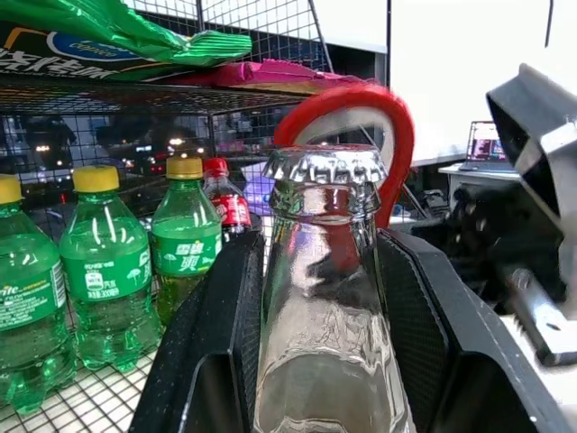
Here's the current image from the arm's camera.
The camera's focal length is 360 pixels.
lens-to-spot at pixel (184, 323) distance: 6.6 centimetres.
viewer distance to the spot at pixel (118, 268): 26.2 centimetres.
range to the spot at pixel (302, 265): 9.3 centimetres.
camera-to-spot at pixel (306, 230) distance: 9.2 centimetres.
